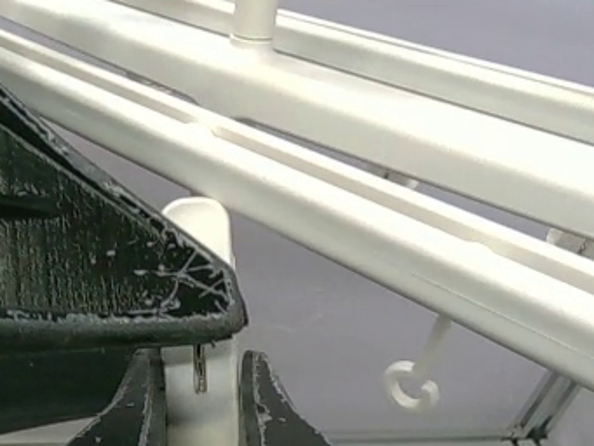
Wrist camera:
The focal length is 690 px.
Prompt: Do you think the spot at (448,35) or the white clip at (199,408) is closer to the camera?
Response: the white clip at (199,408)

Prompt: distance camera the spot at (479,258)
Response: approx. 11.4 centimeters

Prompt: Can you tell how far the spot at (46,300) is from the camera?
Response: approx. 10.1 centimeters

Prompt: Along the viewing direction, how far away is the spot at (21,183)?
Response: approx. 10.8 centimeters

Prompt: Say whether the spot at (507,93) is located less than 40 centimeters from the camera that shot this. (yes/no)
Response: yes

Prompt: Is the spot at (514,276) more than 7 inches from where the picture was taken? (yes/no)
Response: no

